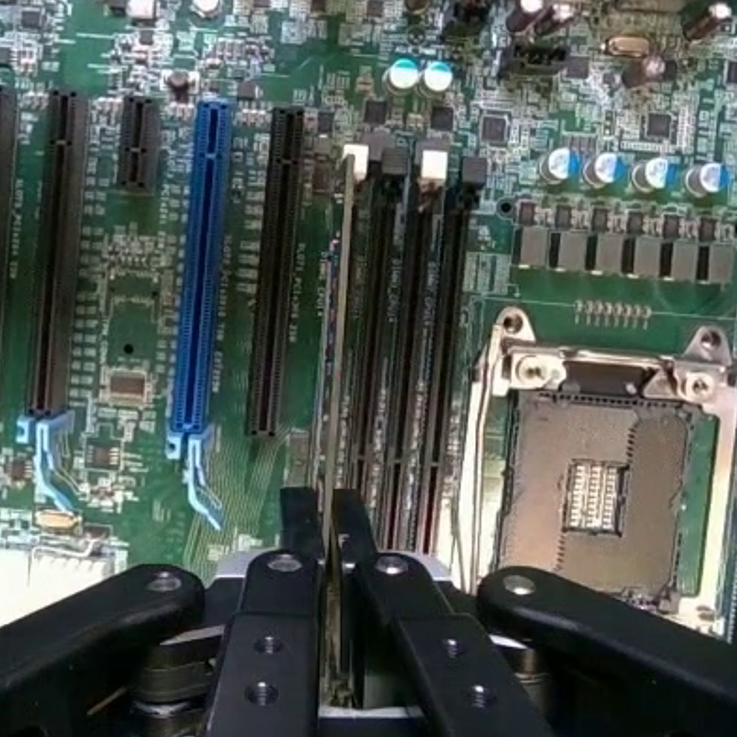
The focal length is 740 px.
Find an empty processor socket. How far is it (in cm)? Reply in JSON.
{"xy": [600, 489], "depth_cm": 20.9}
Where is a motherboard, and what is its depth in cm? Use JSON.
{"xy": [117, 388], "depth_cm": 21.2}
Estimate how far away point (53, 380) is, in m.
0.204
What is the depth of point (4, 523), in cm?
21.5
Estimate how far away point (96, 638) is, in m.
0.091
